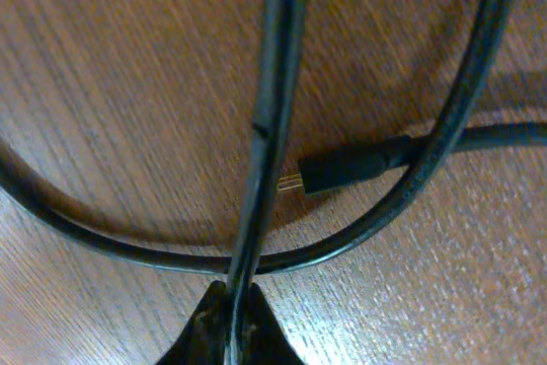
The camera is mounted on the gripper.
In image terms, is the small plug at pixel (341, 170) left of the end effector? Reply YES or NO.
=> NO.
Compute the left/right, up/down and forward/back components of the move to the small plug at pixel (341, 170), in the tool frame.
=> Right by 0.028 m, up by 0.036 m, forward by 0.010 m.
